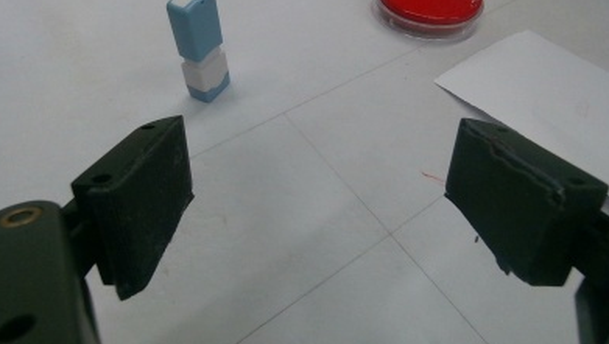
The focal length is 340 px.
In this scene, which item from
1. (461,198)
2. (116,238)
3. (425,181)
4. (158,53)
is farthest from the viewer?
(158,53)

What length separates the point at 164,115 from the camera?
193 millimetres

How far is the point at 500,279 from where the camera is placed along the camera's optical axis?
0.485 ft

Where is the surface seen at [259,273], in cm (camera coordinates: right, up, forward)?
(-1.9, -4.4, 14.5)

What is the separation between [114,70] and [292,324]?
189 millimetres

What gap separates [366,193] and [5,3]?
30.5 centimetres

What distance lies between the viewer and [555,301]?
0.472ft

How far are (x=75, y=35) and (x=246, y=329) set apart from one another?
0.766 feet

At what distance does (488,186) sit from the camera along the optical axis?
0.085 meters

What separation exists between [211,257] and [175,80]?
0.121 m

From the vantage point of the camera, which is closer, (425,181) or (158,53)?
(425,181)

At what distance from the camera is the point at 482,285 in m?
0.146

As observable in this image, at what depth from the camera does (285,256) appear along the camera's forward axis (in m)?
0.150

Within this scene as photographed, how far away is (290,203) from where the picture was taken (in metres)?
0.165

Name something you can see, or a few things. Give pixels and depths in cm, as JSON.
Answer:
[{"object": "small blue-and-white stamp", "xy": [200, 45], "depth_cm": 17.1}]

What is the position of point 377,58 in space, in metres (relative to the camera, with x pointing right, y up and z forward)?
(0.049, 0.076, 0.226)

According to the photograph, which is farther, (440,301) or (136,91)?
(136,91)

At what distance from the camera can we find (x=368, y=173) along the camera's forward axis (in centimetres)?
17.6
